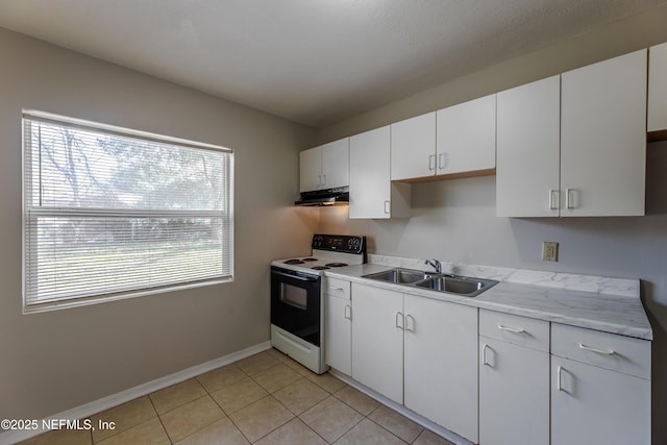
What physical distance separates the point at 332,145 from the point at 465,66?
132cm

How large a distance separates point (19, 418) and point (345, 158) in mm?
2967

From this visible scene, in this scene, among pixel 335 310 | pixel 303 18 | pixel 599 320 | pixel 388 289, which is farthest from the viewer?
pixel 335 310

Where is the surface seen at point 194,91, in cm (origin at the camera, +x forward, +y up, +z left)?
(248, 118, 125)

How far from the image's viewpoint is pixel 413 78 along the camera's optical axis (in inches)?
89.7

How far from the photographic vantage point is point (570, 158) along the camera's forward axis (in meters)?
1.54

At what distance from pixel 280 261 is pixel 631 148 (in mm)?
2795

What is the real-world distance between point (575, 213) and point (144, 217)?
9.75ft

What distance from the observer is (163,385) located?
2.29 meters

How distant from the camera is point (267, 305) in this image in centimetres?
300

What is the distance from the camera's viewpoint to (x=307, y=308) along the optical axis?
256 cm

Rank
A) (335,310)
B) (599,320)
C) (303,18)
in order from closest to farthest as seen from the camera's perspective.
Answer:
(599,320)
(303,18)
(335,310)

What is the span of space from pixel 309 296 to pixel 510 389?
160 centimetres

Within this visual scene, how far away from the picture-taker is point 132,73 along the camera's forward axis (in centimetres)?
215

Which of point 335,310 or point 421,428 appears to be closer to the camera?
point 421,428

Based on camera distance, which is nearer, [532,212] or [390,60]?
[532,212]

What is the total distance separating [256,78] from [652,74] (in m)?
2.42

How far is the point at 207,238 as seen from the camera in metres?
2.64

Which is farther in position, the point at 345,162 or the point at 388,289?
the point at 345,162

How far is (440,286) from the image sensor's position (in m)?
2.24

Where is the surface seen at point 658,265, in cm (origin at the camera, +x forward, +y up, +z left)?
(153, -24, -179)

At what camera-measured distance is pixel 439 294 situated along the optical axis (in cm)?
172

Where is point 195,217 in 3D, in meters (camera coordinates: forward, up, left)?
(2.54, 0.05, 1.27)
